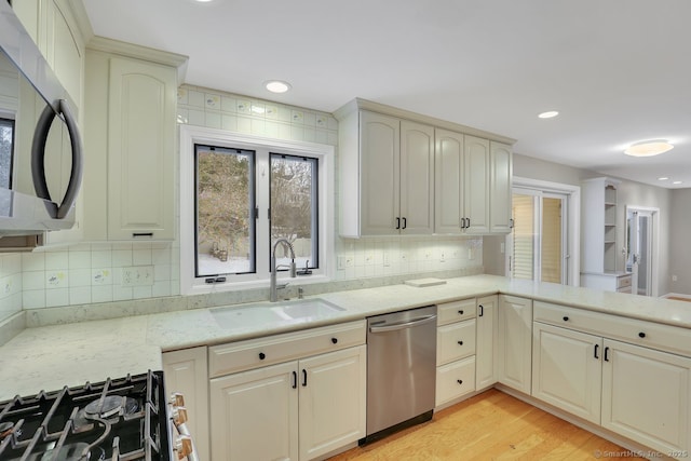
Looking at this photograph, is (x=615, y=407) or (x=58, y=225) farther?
(x=615, y=407)

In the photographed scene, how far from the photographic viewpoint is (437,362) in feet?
7.88

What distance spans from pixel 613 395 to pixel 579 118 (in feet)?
6.64

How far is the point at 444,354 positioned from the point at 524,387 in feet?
2.45

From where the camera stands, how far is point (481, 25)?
1504 millimetres

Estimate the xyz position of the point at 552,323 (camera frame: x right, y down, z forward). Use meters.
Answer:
(1.48, 0.67, 2.42)

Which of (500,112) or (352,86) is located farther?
(500,112)

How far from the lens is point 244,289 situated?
7.57 ft

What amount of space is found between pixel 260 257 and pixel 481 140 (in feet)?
7.41

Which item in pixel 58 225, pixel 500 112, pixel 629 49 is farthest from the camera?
pixel 500 112

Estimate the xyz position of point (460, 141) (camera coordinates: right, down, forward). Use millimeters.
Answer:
(1024, -788, 3002)

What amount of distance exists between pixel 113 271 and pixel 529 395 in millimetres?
3032

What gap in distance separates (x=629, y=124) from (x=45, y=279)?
423 cm

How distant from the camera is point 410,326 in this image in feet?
7.29

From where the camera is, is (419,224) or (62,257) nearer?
(62,257)

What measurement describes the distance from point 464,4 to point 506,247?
9.78 feet

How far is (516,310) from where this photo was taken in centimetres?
265

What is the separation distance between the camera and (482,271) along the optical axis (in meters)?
3.66

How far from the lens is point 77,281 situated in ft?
5.99

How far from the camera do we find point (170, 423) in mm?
896

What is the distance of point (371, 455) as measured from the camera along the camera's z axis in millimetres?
2057

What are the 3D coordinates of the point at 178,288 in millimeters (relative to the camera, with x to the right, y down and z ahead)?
(-1034, 361, 2090)

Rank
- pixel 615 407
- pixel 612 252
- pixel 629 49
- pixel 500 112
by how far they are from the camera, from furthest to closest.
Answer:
pixel 612 252 → pixel 500 112 → pixel 615 407 → pixel 629 49
